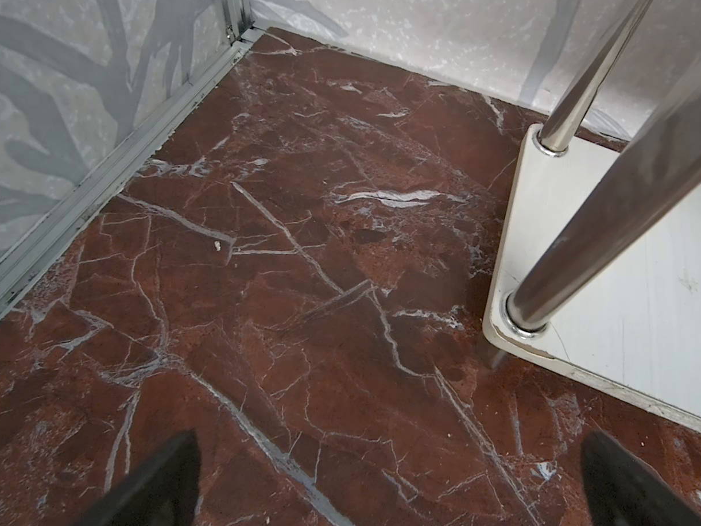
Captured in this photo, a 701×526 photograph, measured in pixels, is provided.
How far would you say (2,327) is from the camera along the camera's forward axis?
28.6 cm

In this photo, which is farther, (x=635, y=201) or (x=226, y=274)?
(x=226, y=274)

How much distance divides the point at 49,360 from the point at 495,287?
0.289 meters

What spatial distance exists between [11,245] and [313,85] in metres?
0.307

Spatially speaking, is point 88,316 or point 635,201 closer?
point 635,201

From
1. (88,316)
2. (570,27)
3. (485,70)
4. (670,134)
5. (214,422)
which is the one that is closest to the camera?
(670,134)

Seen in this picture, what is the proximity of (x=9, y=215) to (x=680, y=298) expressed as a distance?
20.59 inches

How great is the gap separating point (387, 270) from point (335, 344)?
0.072 metres

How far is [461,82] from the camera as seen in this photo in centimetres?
46.1

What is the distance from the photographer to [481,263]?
0.326 m

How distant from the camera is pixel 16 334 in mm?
284

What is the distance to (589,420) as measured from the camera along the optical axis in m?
0.265

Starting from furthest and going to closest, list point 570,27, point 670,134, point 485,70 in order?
point 485,70, point 570,27, point 670,134

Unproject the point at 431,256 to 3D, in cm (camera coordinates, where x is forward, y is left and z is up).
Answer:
(32.7, -7.1, 0.6)

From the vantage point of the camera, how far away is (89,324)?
0.945 feet

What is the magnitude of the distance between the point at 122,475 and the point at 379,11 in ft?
1.567

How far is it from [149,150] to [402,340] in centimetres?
27.7

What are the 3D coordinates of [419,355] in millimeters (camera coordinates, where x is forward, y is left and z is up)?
(285, -53, -63)

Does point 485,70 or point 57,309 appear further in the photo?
point 485,70

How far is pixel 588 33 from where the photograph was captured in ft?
1.257

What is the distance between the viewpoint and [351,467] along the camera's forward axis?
250mm

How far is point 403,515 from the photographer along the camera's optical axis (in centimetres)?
23.8

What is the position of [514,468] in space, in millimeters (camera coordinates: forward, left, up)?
(251, -109, -125)
